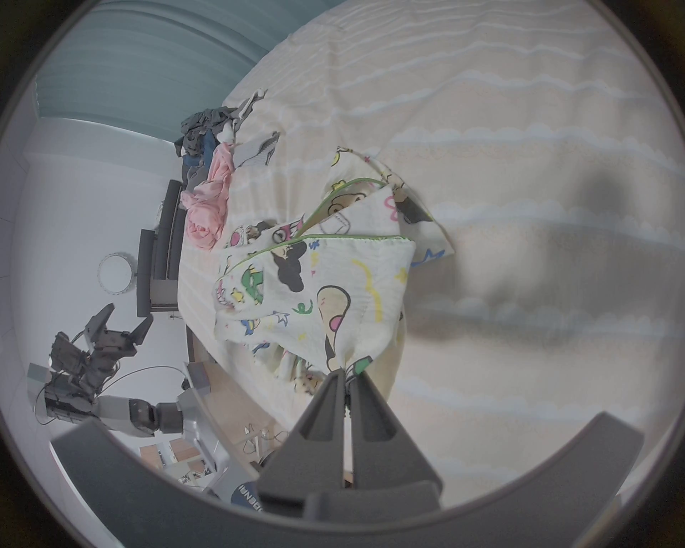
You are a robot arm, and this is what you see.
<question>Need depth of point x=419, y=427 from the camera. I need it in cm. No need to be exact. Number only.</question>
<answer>14</answer>
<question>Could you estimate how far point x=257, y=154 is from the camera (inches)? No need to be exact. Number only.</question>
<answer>13</answer>
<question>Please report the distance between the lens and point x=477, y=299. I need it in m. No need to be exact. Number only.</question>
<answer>0.12</answer>
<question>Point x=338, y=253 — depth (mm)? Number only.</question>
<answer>110</answer>
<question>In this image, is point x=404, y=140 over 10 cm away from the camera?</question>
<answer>Yes.</answer>
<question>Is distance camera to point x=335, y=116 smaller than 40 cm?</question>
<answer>Yes.</answer>
